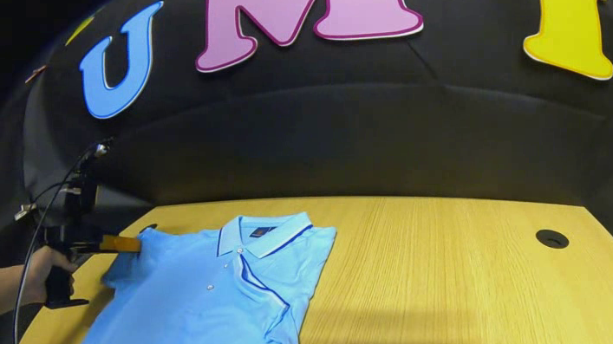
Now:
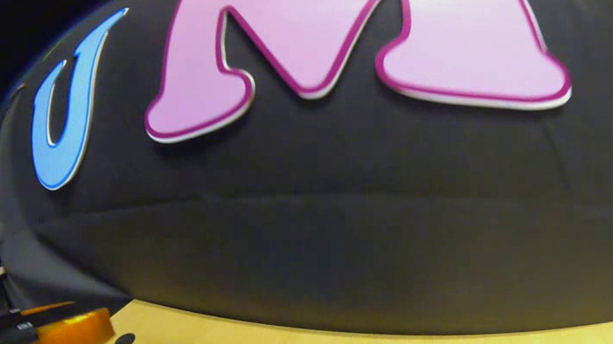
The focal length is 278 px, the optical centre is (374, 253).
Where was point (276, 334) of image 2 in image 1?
[266, 201]
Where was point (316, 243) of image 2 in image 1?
[290, 119]
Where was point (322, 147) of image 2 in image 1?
[291, 68]
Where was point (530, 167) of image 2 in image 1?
[403, 66]
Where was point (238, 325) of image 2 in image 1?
[240, 200]
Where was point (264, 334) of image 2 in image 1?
[258, 202]
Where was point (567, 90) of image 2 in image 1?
[420, 25]
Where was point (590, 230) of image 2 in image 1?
[463, 103]
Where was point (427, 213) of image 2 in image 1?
[347, 96]
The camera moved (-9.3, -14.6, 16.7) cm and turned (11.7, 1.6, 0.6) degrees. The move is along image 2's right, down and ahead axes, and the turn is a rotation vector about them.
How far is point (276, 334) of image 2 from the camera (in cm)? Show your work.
Same point in image 1: (266, 201)
Lens distortion: too large to triangulate
Depth by eye ≈ 38.1 cm
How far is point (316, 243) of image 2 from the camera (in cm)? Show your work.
Same point in image 1: (290, 119)
Lens distortion: too large to triangulate
Depth by eye ≈ 24.8 cm
